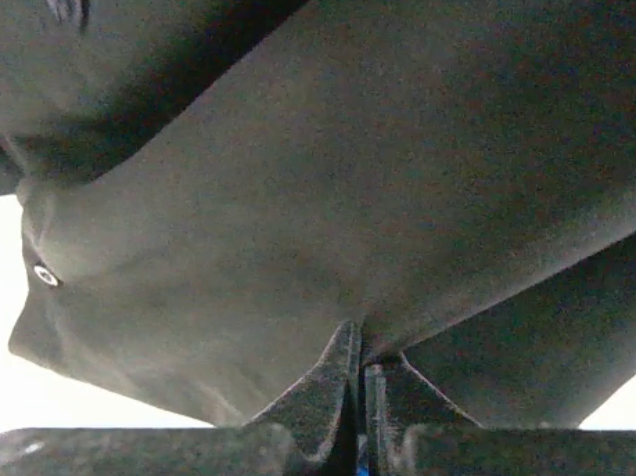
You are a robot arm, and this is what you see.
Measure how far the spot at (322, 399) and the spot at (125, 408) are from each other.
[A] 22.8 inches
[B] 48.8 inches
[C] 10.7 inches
C

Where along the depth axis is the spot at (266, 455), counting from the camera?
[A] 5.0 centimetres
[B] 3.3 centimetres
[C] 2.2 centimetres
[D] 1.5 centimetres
B

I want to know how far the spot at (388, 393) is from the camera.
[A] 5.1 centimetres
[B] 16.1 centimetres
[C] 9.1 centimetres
C

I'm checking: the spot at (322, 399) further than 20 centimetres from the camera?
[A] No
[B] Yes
A

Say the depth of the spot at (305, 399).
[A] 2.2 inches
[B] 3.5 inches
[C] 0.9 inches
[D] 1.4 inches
B

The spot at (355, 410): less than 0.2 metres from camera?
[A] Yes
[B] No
A

